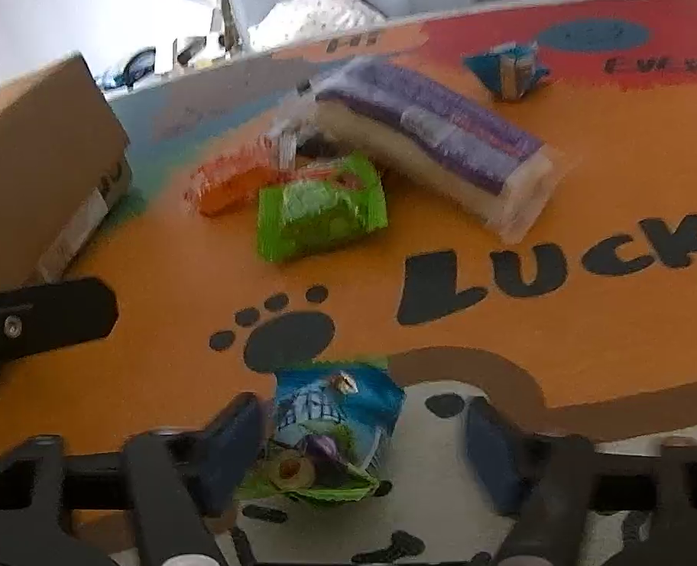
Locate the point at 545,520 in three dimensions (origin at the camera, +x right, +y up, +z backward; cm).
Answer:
(2.6, -3.1, -6.7)

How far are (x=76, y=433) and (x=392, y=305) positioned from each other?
14.2 centimetres

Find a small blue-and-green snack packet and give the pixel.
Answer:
[332, 438]

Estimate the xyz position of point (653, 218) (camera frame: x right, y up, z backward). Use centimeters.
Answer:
(13.0, 2.7, -21.9)

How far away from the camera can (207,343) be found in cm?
23.5

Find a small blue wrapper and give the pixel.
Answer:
(512, 67)

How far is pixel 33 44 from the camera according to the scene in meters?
2.187

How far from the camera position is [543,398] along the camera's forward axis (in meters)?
0.172

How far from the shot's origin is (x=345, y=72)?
273 millimetres

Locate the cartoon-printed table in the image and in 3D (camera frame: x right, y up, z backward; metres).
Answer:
(611, 346), at (0.089, -0.022, -0.178)

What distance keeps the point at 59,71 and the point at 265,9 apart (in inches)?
32.30

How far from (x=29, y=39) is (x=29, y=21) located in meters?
0.095

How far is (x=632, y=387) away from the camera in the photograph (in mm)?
164

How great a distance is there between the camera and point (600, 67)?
0.342m

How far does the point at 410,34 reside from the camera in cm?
48.7

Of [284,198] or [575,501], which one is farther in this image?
[284,198]

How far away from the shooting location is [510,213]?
0.226 meters

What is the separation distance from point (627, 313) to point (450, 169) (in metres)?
0.096

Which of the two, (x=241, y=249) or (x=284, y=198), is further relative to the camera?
(x=241, y=249)

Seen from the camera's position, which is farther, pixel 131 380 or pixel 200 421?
pixel 131 380
